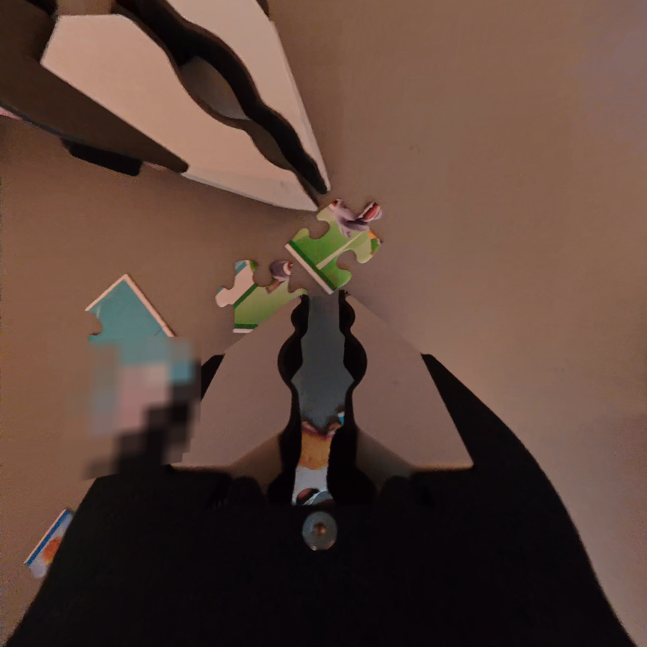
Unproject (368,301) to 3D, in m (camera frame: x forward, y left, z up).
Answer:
(0.157, -0.024, 0.012)

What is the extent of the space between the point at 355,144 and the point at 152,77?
99 mm

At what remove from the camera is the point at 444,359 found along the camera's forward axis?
152 mm

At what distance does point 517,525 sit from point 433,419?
0.081ft

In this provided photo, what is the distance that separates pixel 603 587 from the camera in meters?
0.141

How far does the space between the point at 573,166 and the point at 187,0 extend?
17.5cm

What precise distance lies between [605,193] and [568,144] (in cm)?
3.0

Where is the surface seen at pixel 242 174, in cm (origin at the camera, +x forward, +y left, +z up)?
(11.7, 3.2, 5.9)

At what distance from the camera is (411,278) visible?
0.506ft

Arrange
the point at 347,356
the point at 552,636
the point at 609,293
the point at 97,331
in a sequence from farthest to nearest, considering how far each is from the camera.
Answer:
the point at 97,331 > the point at 609,293 > the point at 347,356 > the point at 552,636

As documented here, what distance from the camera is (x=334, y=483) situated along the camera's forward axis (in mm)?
156

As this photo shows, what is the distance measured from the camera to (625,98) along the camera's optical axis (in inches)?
5.66

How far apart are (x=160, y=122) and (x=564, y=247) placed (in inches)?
7.13

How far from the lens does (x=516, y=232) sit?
0.488ft

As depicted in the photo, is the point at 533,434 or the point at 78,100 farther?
the point at 533,434

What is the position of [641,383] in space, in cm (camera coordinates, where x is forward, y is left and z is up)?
(14.1, -15.3, -2.9)

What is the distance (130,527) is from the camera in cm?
5.3

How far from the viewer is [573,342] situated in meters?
0.145

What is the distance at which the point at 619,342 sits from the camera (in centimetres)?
14.3

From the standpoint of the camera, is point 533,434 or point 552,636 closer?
point 552,636

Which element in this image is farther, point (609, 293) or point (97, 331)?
point (97, 331)

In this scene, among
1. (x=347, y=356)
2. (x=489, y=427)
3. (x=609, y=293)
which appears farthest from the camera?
(x=609, y=293)

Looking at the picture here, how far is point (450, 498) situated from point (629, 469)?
0.153m
